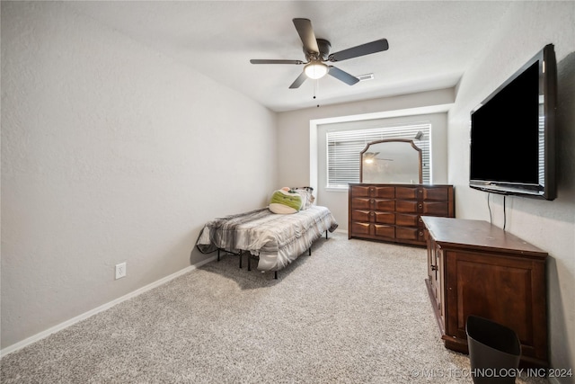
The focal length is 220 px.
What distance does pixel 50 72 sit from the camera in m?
1.55

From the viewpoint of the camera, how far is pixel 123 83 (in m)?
1.97

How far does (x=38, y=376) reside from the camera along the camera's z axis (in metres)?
1.22

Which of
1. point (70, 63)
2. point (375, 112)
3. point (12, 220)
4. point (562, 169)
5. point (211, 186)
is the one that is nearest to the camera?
point (562, 169)

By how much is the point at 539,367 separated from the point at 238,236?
2.36 m

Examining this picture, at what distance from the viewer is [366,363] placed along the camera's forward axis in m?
1.27

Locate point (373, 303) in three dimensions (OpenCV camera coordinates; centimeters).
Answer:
(75, 97, 189)

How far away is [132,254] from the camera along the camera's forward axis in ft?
6.73

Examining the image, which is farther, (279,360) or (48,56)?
(48,56)

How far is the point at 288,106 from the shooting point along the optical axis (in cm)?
404

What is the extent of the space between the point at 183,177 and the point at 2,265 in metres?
1.47

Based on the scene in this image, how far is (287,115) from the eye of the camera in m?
4.33

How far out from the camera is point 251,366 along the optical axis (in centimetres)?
126

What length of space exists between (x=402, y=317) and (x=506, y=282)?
0.74 meters

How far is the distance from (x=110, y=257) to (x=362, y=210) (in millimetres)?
3355

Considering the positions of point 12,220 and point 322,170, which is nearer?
point 12,220

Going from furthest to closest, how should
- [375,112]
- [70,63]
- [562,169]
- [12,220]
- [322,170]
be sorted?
[322,170]
[375,112]
[70,63]
[12,220]
[562,169]

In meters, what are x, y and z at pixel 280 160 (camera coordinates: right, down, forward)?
(-0.14, -0.65, 4.46)

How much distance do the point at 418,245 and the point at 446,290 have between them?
2.28 meters

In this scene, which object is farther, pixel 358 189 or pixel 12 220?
pixel 358 189

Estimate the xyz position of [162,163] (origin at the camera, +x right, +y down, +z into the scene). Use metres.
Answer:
(-1.35, -0.31, 2.32)

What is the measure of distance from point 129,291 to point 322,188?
3.47 meters

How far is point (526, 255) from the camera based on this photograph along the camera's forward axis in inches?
46.3
